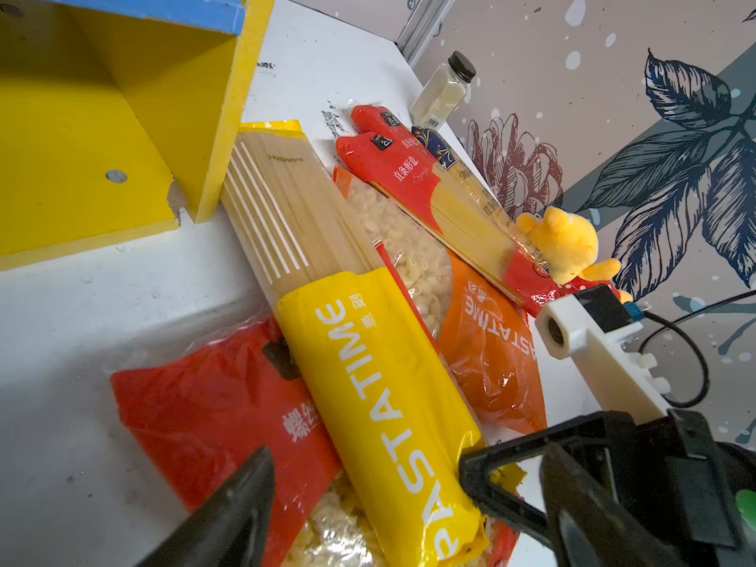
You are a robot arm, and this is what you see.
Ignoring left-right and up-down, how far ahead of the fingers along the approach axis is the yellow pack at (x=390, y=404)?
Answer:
about 2.3 inches
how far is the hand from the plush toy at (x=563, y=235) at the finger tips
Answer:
about 17.2 inches
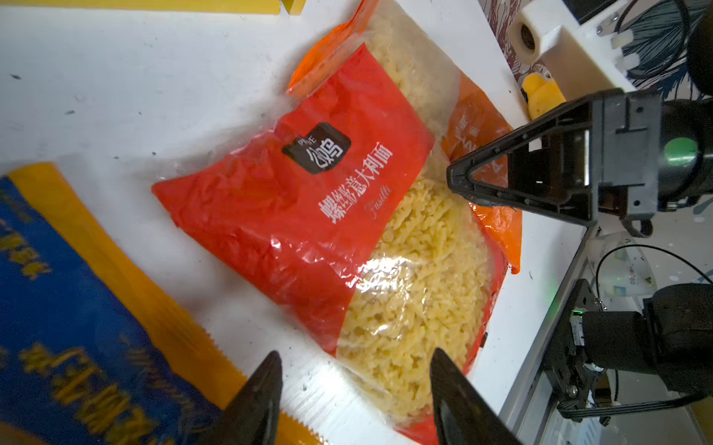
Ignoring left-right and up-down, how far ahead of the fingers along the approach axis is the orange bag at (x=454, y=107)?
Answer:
about 8.0 inches
